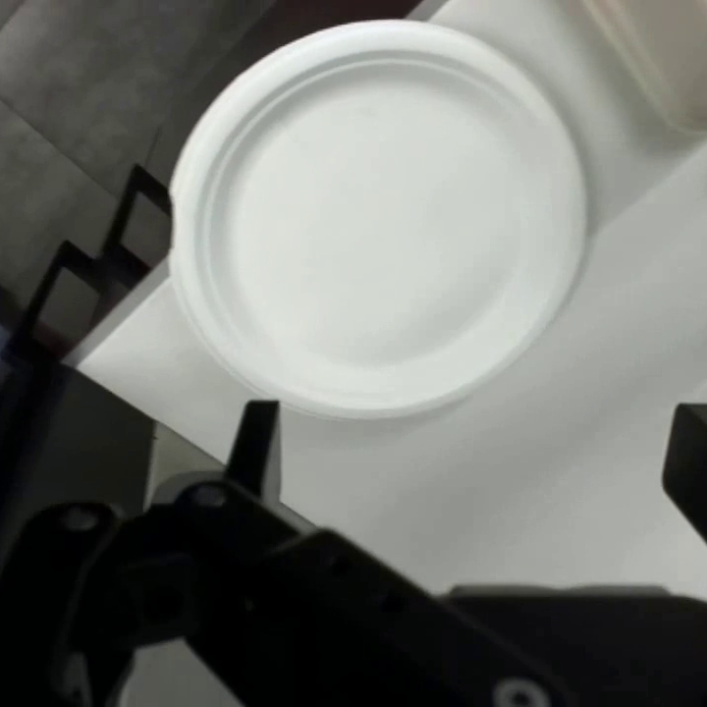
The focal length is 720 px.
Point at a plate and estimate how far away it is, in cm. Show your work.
Position in the image: (380, 222)
Edges: (204, 344), (544, 96)
Size in the image = √((544 - 204)² + (344 - 96)²) = 421 px
Actual size ≈ 21.1 cm
Depth = focal length × actual size / size in the image = 720 × 21.1 / 421 = 36.1 cm
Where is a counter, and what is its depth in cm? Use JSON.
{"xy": [665, 345], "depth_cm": 46.2}
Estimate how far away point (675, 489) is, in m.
0.157
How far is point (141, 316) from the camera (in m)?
0.403
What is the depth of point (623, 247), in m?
0.421
